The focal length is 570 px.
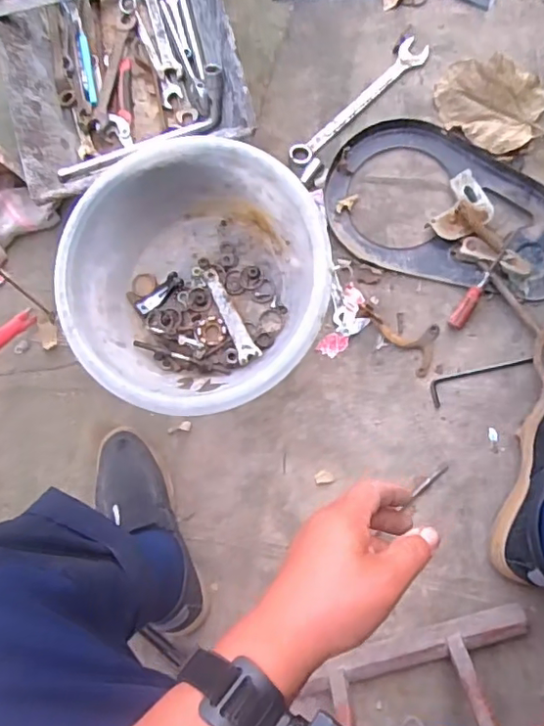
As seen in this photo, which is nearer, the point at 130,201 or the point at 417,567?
the point at 417,567

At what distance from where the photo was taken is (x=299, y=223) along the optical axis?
2.281ft

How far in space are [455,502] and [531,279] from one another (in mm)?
307

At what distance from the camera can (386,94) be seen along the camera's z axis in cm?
78.8

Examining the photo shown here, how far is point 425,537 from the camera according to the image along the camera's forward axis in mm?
383

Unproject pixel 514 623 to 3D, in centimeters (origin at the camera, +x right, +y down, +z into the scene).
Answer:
(28.4, 30.6, 66.8)

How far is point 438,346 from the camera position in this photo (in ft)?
2.46

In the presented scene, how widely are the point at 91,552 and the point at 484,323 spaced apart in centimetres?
54.8

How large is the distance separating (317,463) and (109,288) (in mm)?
363

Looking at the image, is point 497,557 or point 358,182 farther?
point 358,182

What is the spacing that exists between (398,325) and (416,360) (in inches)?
2.08

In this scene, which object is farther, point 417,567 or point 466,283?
point 466,283

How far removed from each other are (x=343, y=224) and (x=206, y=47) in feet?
1.03

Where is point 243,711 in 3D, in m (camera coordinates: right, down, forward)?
(-0.015, 0.180, 0.294)

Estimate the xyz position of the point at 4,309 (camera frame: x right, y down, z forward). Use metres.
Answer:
(-0.387, -0.077, 0.822)

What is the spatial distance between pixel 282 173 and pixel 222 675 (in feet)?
1.77

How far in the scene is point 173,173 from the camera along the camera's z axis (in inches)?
29.67

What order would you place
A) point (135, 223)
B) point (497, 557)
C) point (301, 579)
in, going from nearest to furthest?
point (301, 579), point (497, 557), point (135, 223)

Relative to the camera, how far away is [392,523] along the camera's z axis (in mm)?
437

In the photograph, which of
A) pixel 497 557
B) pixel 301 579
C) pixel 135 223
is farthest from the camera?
pixel 135 223

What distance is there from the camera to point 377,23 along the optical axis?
0.80 metres

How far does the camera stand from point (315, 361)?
75.9 cm

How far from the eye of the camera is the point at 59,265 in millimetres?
696
